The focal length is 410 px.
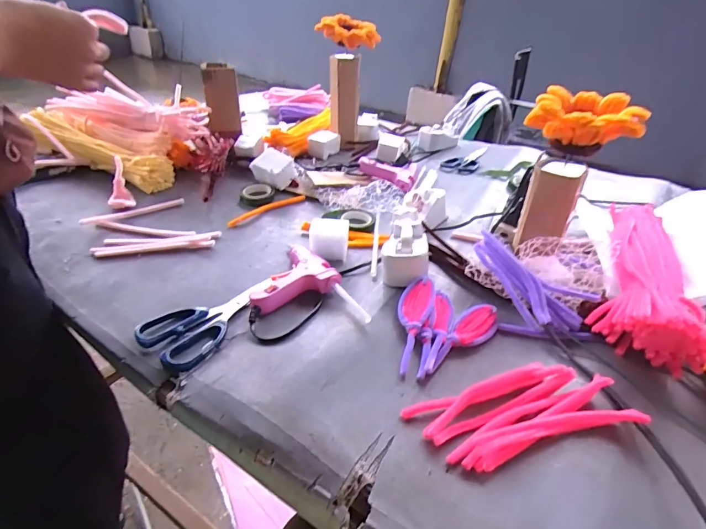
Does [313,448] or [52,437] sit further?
[52,437]

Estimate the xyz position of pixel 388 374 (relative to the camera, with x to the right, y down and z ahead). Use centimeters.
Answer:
(3.3, 10.4, 38.5)

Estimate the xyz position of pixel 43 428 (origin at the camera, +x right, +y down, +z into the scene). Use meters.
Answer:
(-0.407, 0.216, 0.539)

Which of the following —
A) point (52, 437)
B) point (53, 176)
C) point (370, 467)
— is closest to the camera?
point (370, 467)

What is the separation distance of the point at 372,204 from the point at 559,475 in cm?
47.1

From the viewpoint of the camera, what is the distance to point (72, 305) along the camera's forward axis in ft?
1.456

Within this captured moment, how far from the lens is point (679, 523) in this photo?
28.9 cm

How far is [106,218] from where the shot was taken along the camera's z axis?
0.584 meters

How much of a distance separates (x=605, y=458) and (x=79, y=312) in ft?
1.676

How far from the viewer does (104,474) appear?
685 millimetres

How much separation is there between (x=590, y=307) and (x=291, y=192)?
0.483 metres

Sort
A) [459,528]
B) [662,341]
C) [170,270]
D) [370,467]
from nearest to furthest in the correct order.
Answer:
[459,528] → [370,467] → [662,341] → [170,270]

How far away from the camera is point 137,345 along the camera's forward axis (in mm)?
402

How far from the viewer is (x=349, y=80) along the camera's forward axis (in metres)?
0.832

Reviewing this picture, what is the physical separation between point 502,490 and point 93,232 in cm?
58.1

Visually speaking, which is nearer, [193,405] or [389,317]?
[193,405]

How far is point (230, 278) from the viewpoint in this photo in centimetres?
50.5

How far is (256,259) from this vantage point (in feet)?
1.796

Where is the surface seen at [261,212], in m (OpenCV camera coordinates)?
(-0.144, -0.081, 0.645)

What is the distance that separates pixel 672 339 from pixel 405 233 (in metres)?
0.283

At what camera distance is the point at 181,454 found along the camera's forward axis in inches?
42.83

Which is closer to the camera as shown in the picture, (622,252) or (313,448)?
(313,448)

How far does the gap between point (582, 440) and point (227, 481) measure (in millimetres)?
984
